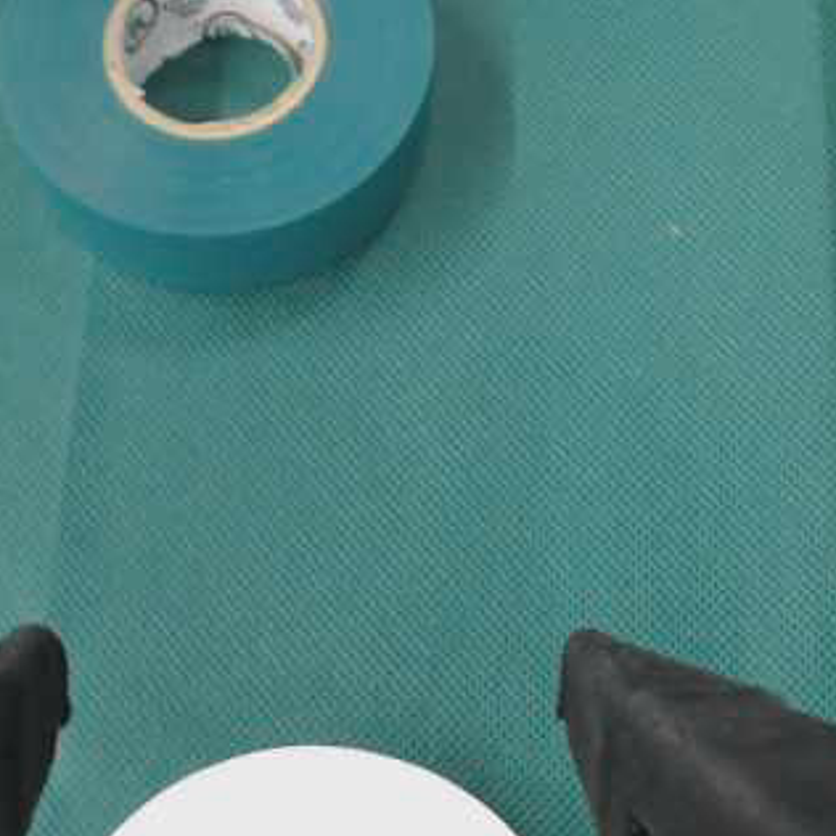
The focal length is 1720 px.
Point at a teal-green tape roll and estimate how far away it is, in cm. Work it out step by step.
Pixel: (255, 199)
Edge pixels: (9, 123), (421, 123)
Apparent size = 421 - 9 = 412 px
Real size ~ 6.7 cm
Depth = focal length * real size / apparent size = 1720 * 6.7 / 412 = 28.0 cm
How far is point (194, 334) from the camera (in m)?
0.28
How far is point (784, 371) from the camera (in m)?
0.28
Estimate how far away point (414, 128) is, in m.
0.28
